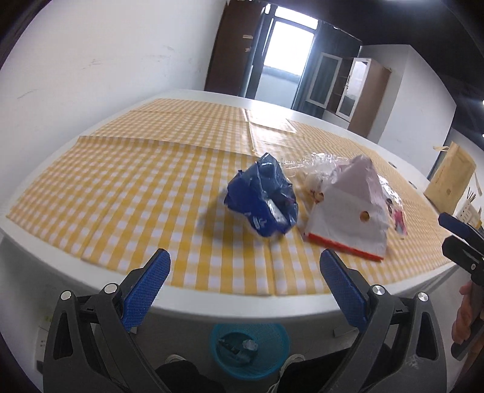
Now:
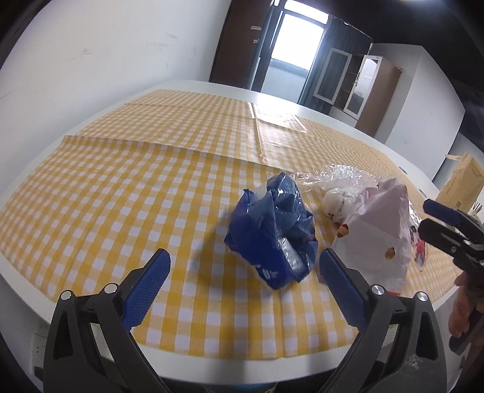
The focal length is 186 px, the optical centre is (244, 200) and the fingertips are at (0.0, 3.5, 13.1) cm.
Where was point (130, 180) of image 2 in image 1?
[144, 168]
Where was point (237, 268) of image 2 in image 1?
[234, 226]
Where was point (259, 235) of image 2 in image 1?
[249, 190]
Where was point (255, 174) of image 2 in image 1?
[248, 163]
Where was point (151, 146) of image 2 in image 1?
[160, 143]
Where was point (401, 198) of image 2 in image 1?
[367, 169]
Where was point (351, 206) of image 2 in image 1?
[327, 181]
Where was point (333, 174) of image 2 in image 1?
[314, 161]
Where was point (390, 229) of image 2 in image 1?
[361, 196]
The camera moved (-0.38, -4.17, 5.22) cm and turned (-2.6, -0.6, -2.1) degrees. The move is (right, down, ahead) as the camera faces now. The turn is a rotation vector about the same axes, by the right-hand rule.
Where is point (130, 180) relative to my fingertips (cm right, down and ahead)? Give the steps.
In image 1: (144, 168)
Lens distortion: too large to triangulate
Depth ≈ 20.3 cm
Right of the camera ≈ -14.5 cm
Down from the camera ≈ -2.5 cm
Offset = (right, down, depth) - fingertips = (-14.5, -2.5, 20.3) - (0.0, 3.5, 13.1) = (-14.5, -6.0, 7.2) cm
Between the fingers? no
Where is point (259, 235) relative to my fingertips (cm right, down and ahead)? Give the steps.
In image 1: (249, 190)
Lens distortion: small
With the camera's turn undone = (249, 190) rotated by (2.6, 0.6, 2.1) degrees = (251, 182)
Parallax in y = 182 - 235 = -53 px
Pixels from centre = 182 - 200 = -18 px
Depth = (focal length * move down - pixels from centre * move ahead) / parallax = (186 * (-4.17) - (-18) * 5.22) / (-53) = (-775.62 - (-93.96)) / (-53) = -681.66 / (-53) = 12.9 cm
Right of the camera = (x - centre x) * depth / focal length = (259 - 244) * 12.9 / 186 = 1.0 cm
Down from the camera = (y - centre y) * depth / focal length = (235 - 200) * 12.9 / 186 = 2.4 cm
Offset = (right, down, depth) - fingertips = (1.0, 2.4, 12.9) - (0.0, 3.5, 13.1) = (1.0, -1.1, -0.2) cm
Between the fingers? maybe
